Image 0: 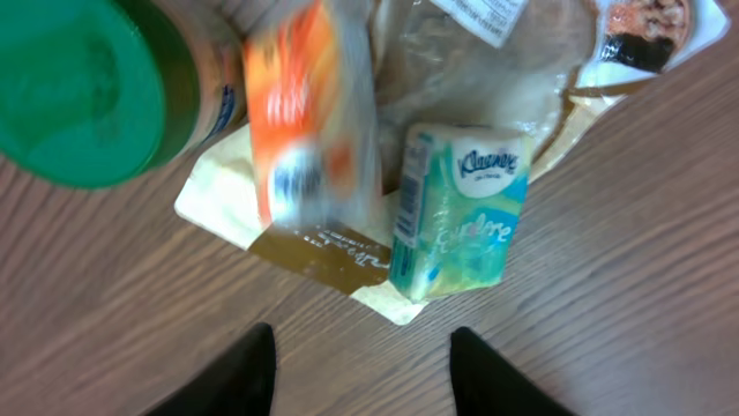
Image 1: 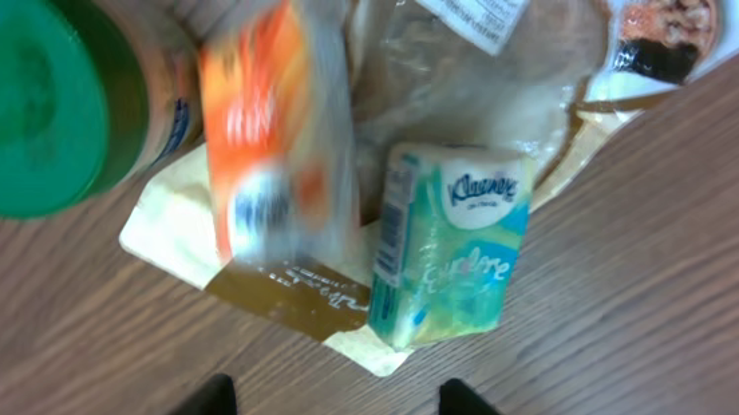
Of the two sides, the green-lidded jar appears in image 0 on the left.
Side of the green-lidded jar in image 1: left.
